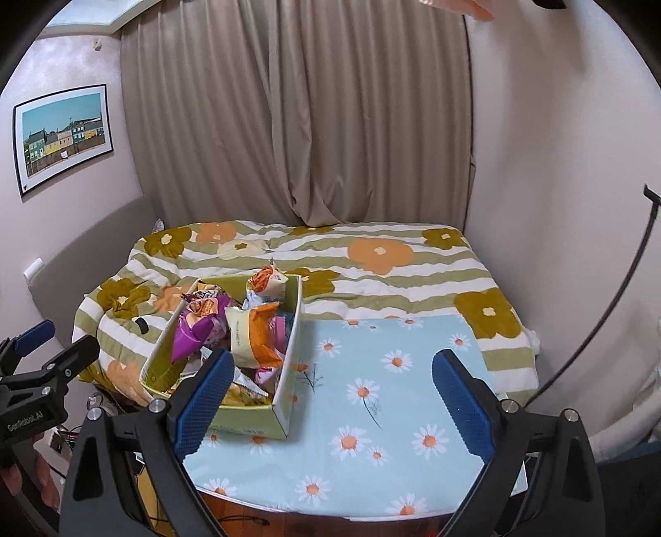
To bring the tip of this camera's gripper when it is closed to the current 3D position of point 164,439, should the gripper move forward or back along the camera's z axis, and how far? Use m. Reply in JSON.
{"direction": "back", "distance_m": 0.073}

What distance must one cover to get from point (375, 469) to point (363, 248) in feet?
3.063

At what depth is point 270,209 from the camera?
1450 millimetres

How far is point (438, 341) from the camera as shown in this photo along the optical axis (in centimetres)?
49.4

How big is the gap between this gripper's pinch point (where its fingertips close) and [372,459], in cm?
30.8

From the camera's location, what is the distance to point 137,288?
0.926 metres

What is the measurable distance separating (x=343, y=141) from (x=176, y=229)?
3.476 feet

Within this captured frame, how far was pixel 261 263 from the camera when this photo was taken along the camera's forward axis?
43.96 inches

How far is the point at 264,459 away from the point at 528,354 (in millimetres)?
784

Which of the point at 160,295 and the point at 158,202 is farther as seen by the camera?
the point at 158,202

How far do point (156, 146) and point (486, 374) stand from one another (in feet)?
6.119

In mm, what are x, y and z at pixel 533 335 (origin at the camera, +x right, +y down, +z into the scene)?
(778, 210, 719)

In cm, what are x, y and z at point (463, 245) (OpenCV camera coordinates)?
(65.0, -16.8, 110.5)

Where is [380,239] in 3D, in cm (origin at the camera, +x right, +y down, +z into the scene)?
(23.8, -19.2, 117.1)

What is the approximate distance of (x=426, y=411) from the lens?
0.370m

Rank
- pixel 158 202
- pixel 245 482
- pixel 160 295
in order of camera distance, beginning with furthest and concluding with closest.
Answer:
pixel 158 202 → pixel 160 295 → pixel 245 482

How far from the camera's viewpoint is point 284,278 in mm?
450

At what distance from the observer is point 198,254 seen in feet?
3.864

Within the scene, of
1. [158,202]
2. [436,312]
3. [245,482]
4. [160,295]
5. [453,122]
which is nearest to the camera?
[245,482]

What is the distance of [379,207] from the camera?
1.476m

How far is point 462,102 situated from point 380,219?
2.958 feet

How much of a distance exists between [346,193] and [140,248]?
1.185 meters

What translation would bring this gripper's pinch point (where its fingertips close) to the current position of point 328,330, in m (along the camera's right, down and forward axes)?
(-0.004, 0.073, 0.423)

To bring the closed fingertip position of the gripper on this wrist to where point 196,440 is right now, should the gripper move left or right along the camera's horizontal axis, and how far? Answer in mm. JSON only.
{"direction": "left", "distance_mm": 52}

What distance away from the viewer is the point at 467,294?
0.842m

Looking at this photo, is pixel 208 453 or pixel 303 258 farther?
pixel 303 258

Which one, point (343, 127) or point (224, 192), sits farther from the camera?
point (224, 192)
